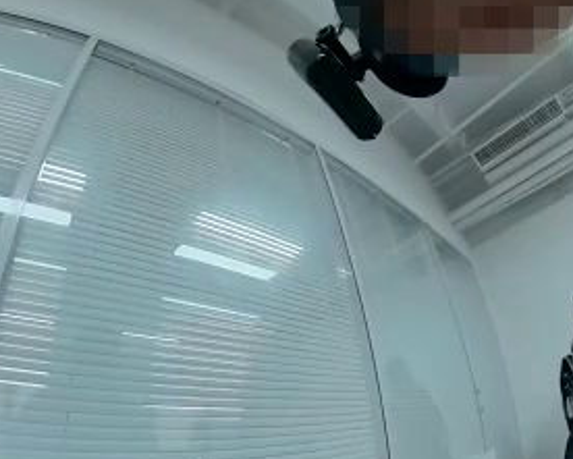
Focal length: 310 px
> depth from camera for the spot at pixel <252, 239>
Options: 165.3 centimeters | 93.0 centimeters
93.0 centimeters
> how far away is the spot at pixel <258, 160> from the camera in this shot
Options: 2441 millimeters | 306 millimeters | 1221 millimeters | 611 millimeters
1221 millimeters
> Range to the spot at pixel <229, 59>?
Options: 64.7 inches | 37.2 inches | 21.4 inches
64.7 inches
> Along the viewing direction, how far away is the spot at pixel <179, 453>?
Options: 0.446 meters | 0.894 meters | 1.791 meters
0.446 meters
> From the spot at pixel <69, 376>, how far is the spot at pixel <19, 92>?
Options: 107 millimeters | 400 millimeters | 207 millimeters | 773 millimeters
773 millimeters
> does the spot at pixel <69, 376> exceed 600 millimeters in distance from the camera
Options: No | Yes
No
